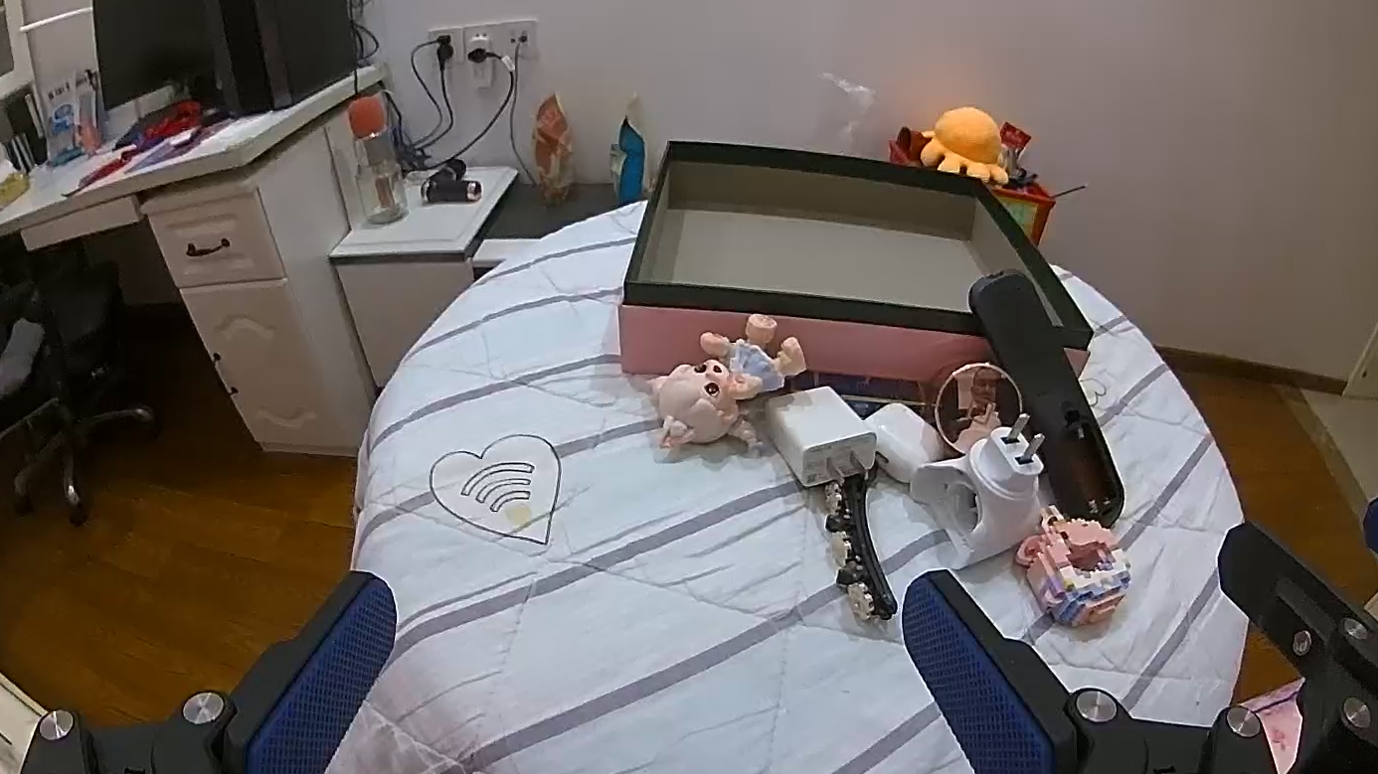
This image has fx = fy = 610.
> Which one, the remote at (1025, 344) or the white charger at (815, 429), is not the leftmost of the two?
the remote
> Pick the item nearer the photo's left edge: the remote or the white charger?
the white charger
